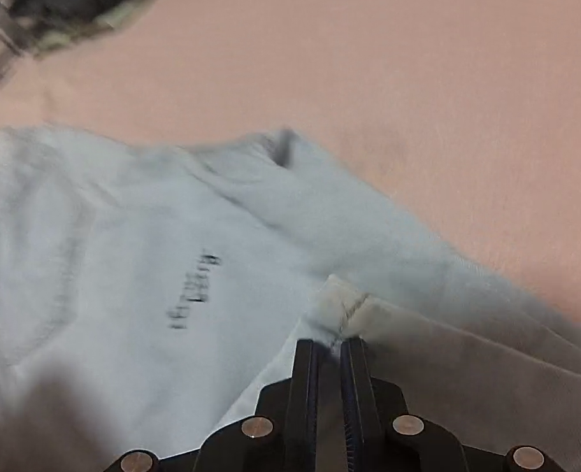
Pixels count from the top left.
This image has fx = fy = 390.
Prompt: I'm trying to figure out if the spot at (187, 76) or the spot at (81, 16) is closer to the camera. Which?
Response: the spot at (187, 76)

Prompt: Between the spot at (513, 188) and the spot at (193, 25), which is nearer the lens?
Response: the spot at (513, 188)

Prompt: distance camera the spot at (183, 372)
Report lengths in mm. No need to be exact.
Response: 128 millimetres

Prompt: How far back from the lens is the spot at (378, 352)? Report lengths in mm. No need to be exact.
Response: 108 millimetres

